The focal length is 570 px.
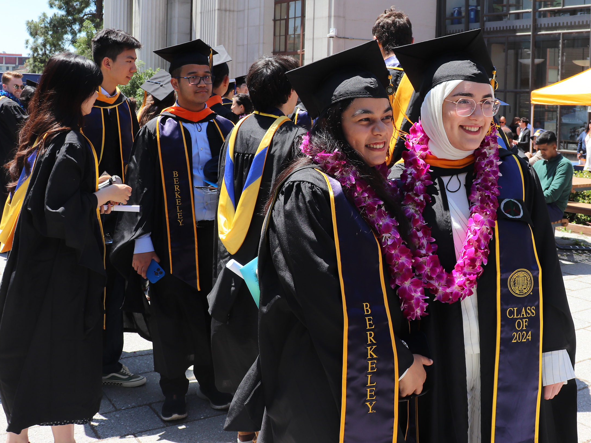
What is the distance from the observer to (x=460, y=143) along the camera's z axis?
2.16 meters

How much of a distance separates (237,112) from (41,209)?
165 inches

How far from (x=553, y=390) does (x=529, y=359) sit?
6.9 inches

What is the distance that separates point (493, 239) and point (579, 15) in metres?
13.5

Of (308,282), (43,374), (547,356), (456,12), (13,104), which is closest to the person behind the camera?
(308,282)

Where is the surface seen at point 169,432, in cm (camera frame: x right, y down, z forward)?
(-73, 123, 332)

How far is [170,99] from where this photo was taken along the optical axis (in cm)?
519

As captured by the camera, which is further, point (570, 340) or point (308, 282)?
point (570, 340)

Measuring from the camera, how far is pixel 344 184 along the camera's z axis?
6.18 ft

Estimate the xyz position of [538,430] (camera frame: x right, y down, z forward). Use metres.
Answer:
(0.89, 0.77, 2.10)

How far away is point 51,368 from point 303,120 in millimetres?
2927

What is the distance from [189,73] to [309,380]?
2421 millimetres

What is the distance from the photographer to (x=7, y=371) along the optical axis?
2.79 metres

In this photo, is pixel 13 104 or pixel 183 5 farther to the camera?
pixel 183 5

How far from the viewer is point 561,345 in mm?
2109

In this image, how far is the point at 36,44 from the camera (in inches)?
1388

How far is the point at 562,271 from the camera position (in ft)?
23.9

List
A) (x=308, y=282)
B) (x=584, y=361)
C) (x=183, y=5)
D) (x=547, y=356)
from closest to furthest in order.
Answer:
(x=308, y=282) → (x=547, y=356) → (x=584, y=361) → (x=183, y=5)

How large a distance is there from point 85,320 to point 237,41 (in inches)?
641

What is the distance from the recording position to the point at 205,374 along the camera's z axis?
3.72 meters

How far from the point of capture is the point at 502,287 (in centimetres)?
205

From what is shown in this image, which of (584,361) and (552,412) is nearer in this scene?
(552,412)

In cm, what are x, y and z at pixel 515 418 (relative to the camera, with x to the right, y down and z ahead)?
(79, 71, 206)
